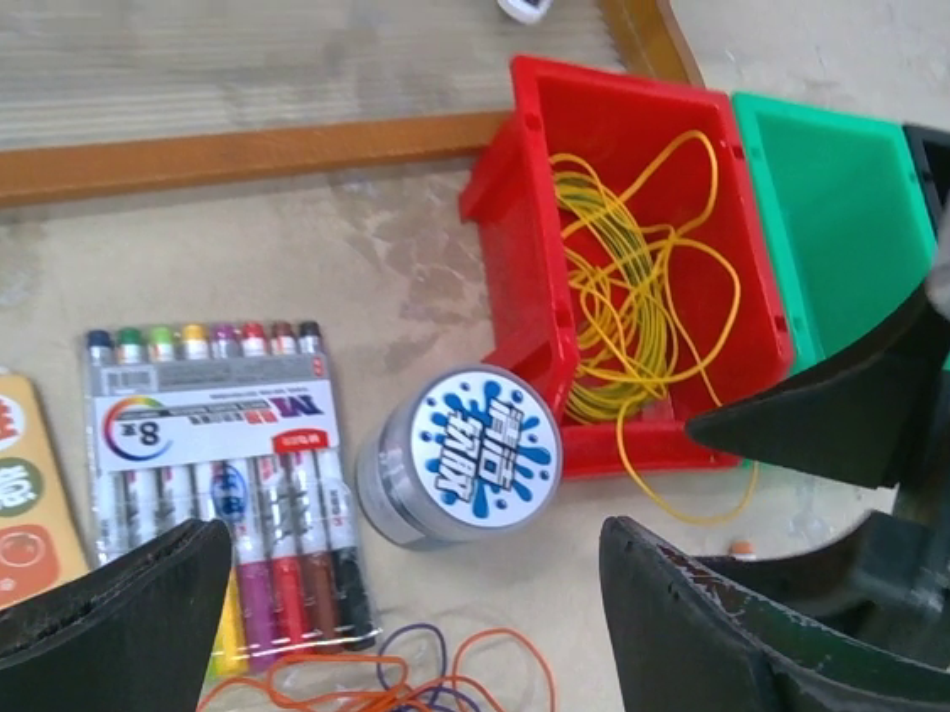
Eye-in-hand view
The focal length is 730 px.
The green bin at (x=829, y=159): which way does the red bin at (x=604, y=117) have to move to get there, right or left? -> Right.
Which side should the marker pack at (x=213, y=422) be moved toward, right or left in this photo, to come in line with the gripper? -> Right.
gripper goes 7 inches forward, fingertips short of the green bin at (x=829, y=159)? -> Yes.
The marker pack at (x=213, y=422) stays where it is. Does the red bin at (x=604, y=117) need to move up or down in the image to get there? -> Down.
